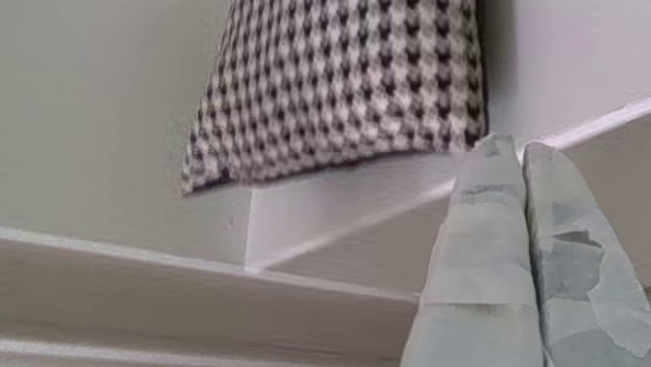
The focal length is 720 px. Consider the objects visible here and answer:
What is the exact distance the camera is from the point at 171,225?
2.814ft

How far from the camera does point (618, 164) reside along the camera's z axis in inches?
37.10

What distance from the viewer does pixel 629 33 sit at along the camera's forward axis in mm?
430

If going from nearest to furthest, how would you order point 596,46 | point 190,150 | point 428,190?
point 596,46
point 428,190
point 190,150

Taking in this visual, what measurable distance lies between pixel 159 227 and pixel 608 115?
559 millimetres

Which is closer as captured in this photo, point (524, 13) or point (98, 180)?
point (524, 13)

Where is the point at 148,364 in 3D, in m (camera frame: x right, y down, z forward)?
(-0.190, 0.200, 0.835)

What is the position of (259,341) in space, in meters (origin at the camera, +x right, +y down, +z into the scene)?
(-0.076, 0.193, 0.900)

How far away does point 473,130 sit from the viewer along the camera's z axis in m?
0.47

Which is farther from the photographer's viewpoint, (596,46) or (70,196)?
(70,196)

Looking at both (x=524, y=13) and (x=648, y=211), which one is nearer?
(x=524, y=13)

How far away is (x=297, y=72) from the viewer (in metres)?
0.59

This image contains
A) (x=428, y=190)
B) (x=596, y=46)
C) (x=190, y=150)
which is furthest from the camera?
(x=190, y=150)

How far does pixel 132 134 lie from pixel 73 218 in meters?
0.12

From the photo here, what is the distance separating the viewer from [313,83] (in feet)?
1.90

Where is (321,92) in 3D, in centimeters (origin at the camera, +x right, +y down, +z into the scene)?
(-0.1, -7.0, 57.1)

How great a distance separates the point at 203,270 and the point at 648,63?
1.942 feet

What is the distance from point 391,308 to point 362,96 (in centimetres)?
53.0

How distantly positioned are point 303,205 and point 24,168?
0.931ft

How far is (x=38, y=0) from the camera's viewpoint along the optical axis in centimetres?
84.3

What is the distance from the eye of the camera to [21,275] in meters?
0.79

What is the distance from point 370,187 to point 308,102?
117 millimetres

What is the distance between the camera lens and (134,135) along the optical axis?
861mm
